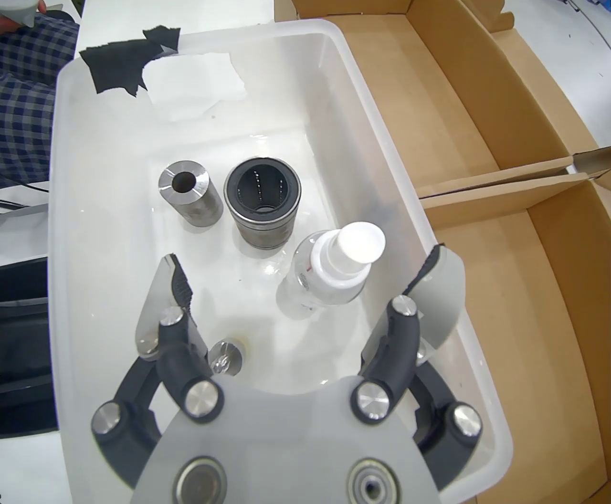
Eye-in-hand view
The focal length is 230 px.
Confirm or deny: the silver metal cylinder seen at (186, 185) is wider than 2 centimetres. yes
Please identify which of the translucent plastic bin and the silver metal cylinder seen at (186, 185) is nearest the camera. the silver metal cylinder
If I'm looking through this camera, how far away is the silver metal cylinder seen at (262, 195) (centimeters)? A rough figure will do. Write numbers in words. nineteen centimetres
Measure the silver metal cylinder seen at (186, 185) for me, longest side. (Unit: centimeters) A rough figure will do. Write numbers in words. six centimetres
